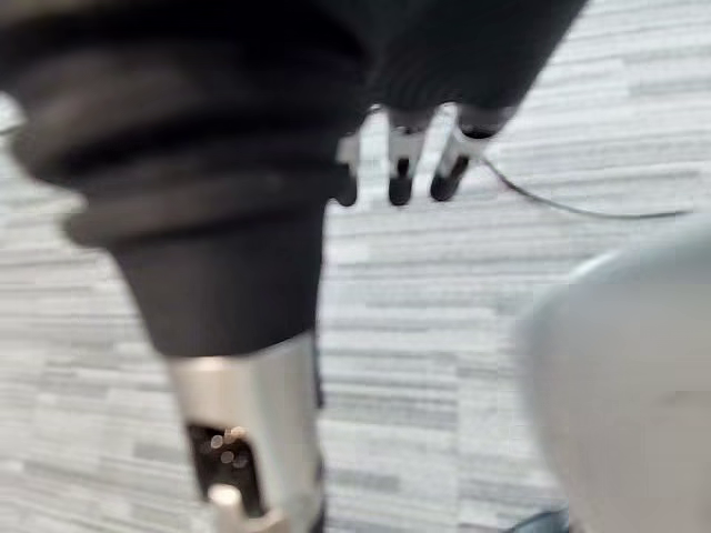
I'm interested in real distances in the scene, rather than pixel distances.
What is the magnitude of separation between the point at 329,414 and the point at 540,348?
378 mm

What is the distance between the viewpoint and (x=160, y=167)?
0.153 feet

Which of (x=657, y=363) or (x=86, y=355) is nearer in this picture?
(x=657, y=363)

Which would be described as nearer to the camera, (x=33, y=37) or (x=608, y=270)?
(x=33, y=37)

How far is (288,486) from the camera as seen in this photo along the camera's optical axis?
0.213 feet

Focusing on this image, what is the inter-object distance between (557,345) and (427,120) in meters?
0.21

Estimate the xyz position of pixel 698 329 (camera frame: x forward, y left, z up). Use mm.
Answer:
(202, -217, -31)

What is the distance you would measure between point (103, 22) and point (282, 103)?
0.02 m

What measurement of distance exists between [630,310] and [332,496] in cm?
47.6

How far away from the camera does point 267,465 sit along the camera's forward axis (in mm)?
62

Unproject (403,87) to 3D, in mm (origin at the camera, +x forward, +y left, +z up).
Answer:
(87, -15, 50)

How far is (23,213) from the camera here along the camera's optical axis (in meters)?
0.93

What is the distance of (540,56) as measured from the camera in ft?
0.26

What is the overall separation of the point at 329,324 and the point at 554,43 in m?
0.54

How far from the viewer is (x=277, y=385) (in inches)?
2.39

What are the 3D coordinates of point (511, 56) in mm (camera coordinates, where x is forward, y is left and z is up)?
(76, -38, 51)

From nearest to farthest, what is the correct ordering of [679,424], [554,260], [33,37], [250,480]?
[33,37] < [250,480] < [679,424] < [554,260]

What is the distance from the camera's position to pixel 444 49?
0.232 feet

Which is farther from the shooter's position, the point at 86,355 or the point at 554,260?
the point at 86,355

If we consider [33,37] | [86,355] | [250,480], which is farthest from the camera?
[86,355]

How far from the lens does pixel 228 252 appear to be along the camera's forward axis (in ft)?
0.17

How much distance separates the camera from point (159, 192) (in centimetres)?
4.7

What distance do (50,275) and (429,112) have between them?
1073mm
